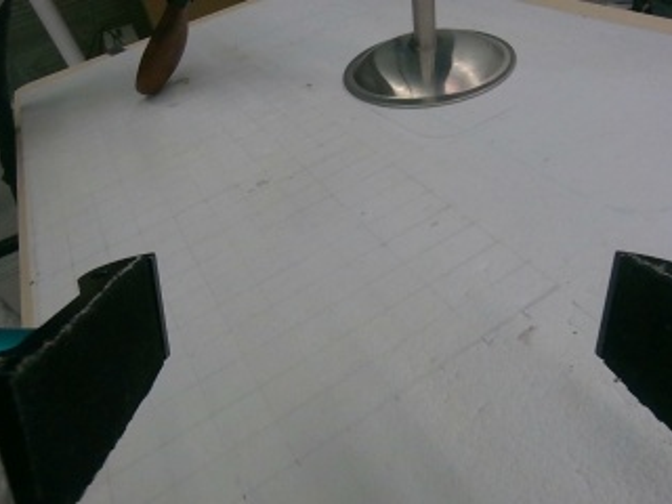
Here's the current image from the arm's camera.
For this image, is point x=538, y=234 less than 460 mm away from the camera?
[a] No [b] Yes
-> b
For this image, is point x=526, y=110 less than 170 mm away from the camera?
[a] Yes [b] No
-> b
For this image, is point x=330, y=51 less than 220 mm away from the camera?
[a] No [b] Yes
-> a
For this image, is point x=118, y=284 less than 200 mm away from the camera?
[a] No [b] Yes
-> b
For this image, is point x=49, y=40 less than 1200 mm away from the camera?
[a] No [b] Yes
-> a
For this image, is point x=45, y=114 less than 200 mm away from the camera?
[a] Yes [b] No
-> b
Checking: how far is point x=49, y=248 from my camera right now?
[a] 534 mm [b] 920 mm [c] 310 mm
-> c
